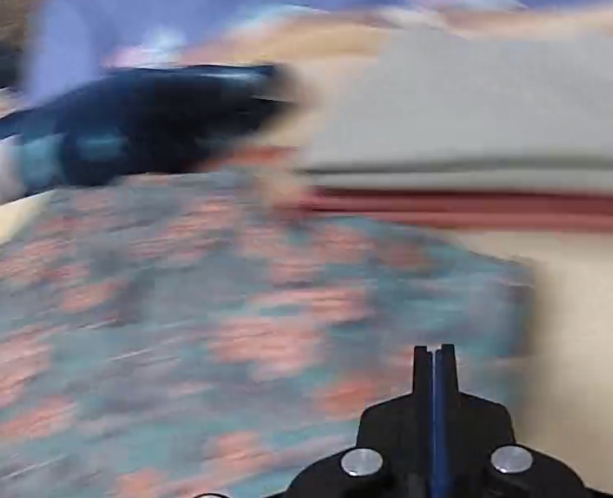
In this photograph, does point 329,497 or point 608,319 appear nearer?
point 329,497

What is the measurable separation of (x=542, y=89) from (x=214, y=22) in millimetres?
790

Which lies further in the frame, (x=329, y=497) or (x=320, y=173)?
(x=320, y=173)

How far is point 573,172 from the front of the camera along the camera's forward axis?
0.576 feet

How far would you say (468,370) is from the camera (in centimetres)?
15.4

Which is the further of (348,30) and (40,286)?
(348,30)

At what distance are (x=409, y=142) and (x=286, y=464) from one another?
0.453 ft

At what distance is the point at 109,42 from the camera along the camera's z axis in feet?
3.010

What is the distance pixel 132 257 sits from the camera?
25.7cm

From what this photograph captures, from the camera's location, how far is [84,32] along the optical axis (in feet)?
2.982

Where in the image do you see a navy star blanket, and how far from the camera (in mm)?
(133, 127), 316 mm

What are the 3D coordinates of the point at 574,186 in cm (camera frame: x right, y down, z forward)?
(10.4, -2.5, 17.6)

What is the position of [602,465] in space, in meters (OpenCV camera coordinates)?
(0.083, 0.066, 0.120)

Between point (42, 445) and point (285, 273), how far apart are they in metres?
0.138

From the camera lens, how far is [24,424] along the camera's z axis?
202 mm

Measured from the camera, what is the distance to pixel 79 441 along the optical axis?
0.188 metres

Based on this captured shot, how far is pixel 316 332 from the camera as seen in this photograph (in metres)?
0.188

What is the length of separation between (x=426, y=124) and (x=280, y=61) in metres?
0.319
